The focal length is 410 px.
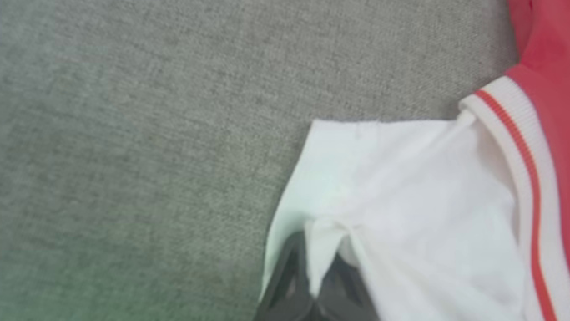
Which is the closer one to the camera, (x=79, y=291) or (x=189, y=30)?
(x=79, y=291)

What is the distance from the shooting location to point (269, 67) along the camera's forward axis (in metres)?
0.115

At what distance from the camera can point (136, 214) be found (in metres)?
0.093

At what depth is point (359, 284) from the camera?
8.2cm

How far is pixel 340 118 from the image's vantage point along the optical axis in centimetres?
11.4

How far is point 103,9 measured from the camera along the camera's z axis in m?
0.110

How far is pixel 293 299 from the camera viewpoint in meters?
0.076

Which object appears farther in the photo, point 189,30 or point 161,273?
point 189,30

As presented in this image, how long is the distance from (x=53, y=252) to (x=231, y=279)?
37 mm

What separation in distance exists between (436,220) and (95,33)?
3.87 inches

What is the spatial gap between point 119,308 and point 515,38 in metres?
0.155

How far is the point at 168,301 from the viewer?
0.088 m

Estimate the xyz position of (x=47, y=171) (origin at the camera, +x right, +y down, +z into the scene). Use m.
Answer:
(-0.051, 0.003, 0.092)

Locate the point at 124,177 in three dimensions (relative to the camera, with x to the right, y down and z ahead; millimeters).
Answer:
(-36, 4, 95)

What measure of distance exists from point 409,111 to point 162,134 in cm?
6.9

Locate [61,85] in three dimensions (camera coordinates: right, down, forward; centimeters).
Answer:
(-5.1, -1.7, 10.0)

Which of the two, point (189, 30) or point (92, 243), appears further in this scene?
point (189, 30)

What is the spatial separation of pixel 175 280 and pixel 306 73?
65 mm

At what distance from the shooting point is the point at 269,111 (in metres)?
0.109

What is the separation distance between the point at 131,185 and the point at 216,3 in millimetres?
57

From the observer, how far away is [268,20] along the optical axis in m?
0.121
